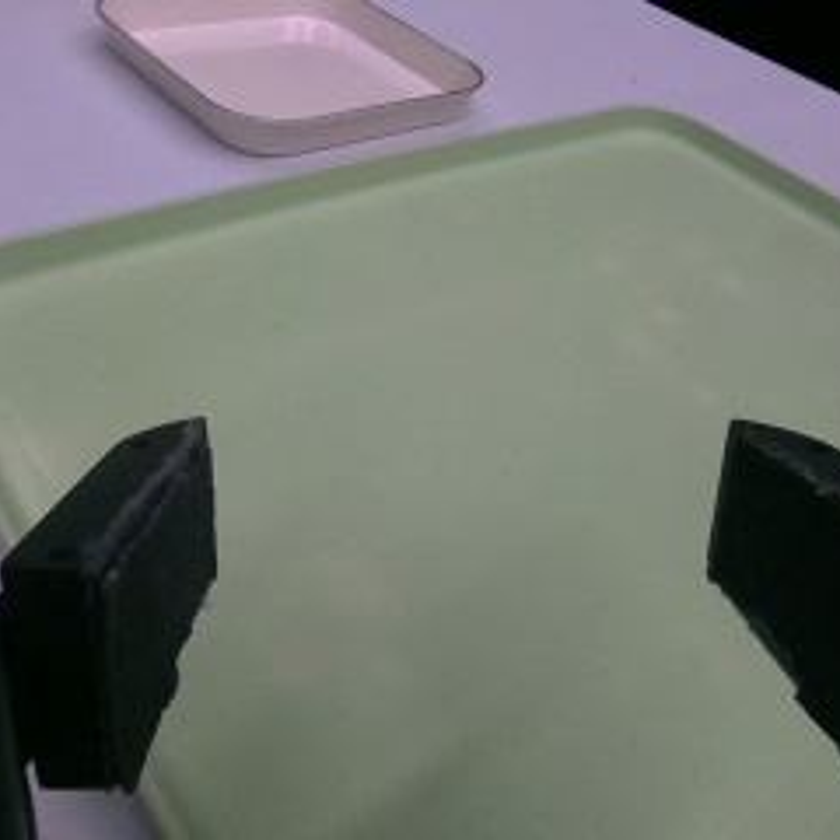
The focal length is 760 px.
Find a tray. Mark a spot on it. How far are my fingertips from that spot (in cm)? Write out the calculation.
Where the fingertips would meet: at (464, 470), depth ~ 11.4 cm
Tray: at (299, 75), depth ~ 38.9 cm
Ahead = object depth - fingertip depth = 38.9 - 11.4 = 27.5 cm
Right of the fingertips ~ -6.1 cm
Down from the fingertips ~ -18.5 cm
Distance = sqrt(ahead**2 + right**2 + down**2) = sqrt(27.5**2 + (-6.1)**2 + (-18.5)**2) = 33.7 cm
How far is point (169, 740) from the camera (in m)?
0.147
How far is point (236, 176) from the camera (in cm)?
30.7
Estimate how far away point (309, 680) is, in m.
0.161
